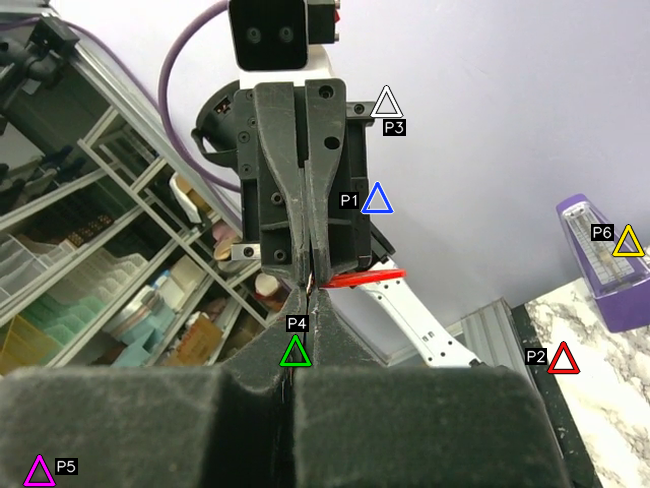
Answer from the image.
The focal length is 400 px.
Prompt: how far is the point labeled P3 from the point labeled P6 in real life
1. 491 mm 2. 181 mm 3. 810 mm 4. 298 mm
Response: 1

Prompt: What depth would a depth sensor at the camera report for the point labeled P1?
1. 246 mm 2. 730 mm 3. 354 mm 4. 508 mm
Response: 2

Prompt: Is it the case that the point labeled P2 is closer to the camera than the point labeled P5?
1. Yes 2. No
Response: 2

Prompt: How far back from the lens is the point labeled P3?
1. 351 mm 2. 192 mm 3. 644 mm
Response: 3

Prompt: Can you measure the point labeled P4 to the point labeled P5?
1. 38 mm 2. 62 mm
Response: 2

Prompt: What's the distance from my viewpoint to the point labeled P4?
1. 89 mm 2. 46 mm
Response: 1

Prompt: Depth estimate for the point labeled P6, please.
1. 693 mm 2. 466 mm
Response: 1

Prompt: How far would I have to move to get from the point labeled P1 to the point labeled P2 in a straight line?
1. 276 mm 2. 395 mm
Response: 2

